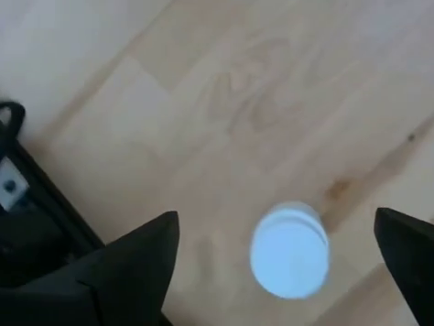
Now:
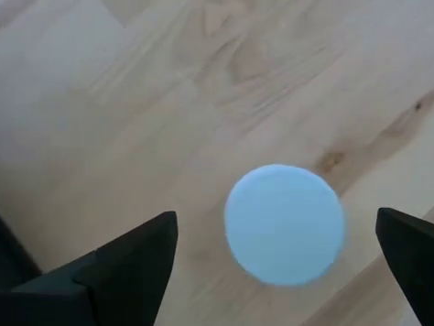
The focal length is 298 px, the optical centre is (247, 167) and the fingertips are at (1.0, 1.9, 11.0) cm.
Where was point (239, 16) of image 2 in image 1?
[257, 76]
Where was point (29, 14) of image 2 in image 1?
[106, 90]
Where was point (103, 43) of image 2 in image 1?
[157, 107]
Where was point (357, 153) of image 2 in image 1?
[360, 180]
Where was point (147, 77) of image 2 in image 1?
[191, 131]
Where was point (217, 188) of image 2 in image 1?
[247, 218]
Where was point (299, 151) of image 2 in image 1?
[312, 183]
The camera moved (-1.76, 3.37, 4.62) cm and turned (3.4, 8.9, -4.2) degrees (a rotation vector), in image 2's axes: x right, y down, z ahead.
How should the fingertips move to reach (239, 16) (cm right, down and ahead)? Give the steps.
Match in image 1: (257, 76)
Lens distortion: small
Without the rotation = (257, 76) rotated by (-3.4, -8.9, 4.2) degrees = (217, 94)
Shift in y = 94 - 16 = 78 px
Pixels from centre = 94 - 167 = -73 px
Depth = (focal length * move down - pixels from centre * move ahead) / shift = (298 * 3.37 - (-73) * 4.62) / 78 = (1004.26 - (-337.26)) / 78 = 1341.52 / 78 = 17.2 cm
Right of the camera = (x - centre x) * depth / focal length = (239 - 247) * 17.2 / 298 = -0.5 cm
Down from the camera = (y - centre y) * depth / focal length = (16 - 167) * 17.2 / 298 = -8.7 cm
From the fingertips = (right, down, depth) - fingertips = (-0.5, -8.7, 17.2) - (1.0, 1.9, 11.0) = (-1.5, -10.6, 6.2) cm
Between the fingers? no
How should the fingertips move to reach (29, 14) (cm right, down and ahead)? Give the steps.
Match in image 1: (106, 90)
Lens distortion: small
Without the rotation = (106, 90) rotated by (-3.4, -8.9, 4.2) degrees = (53, 90)
Shift in y = 90 - 14 = 76 px
Pixels from centre = 90 - 167 = -77 px
Depth = (focal length * move down - pixels from centre * move ahead) / shift = (298 * 3.37 - (-77) * 4.62) / 76 = (1004.26 - (-355.74)) / 76 = 1360 / 76 = 17.9 cm
Right of the camera ≈ -13.3 cm
Down from the camera ≈ -9.3 cm
From the fingertips = (right, down, depth) - fingertips = (-13.3, -9.3, 17.9) - (1.0, 1.9, 11.0) = (-14.3, -11.2, 6.9) cm
Between the fingers? no
